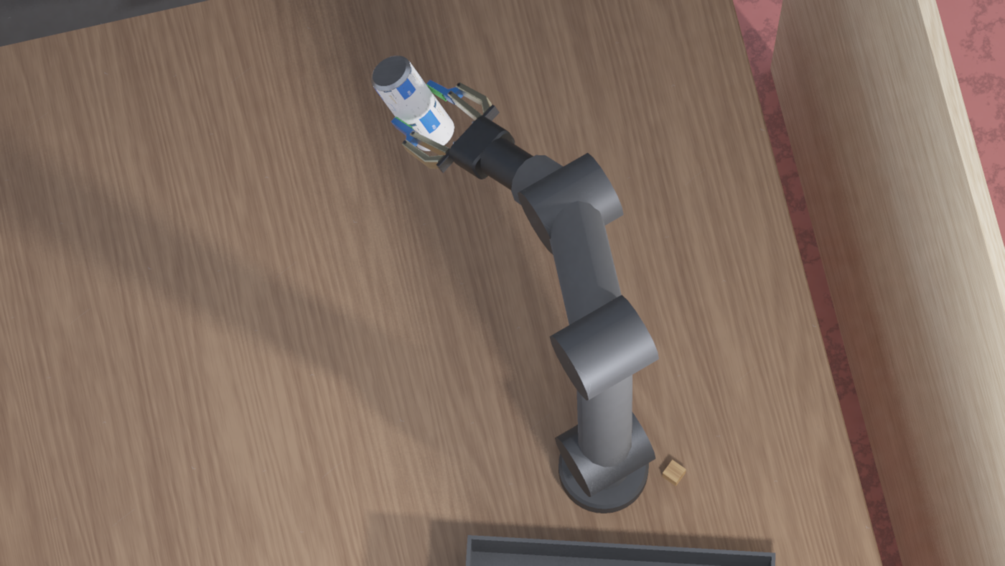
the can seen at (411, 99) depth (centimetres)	519
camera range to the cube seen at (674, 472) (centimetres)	537
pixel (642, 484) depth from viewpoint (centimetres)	536
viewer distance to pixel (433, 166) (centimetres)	516
